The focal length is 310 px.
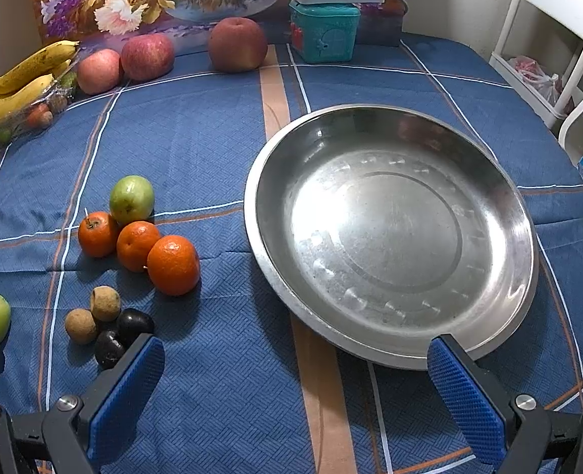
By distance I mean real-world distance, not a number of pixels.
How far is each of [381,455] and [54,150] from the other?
445 mm

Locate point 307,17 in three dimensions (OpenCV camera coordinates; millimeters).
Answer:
(19, -272, 314)

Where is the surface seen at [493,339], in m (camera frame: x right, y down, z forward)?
(0.126, 0.063, 0.155)

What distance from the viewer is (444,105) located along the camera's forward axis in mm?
330

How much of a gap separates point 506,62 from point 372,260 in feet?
1.875

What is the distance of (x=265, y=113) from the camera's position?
0.976ft

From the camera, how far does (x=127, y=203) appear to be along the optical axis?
0.204 meters

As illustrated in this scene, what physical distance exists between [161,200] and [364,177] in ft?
0.577

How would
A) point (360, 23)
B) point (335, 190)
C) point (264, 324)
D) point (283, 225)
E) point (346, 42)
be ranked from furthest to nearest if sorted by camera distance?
point (360, 23) → point (346, 42) → point (335, 190) → point (283, 225) → point (264, 324)

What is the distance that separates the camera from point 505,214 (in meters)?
0.224

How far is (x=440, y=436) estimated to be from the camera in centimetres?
15.2

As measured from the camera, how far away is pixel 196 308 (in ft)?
0.651

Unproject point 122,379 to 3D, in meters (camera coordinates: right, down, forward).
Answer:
(-0.051, 0.042, 0.075)

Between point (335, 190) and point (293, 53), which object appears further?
point (293, 53)

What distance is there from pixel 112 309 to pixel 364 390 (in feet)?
0.574

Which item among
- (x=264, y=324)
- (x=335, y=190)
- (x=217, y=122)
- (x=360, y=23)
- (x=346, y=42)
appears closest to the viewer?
(x=264, y=324)

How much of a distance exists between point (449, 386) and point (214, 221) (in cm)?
19.9

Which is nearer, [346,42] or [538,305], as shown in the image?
[538,305]

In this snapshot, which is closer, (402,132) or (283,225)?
(283,225)

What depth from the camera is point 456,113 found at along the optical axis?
32.4 centimetres

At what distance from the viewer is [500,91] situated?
377 millimetres

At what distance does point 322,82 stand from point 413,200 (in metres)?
0.188

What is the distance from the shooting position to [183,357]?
0.181 meters
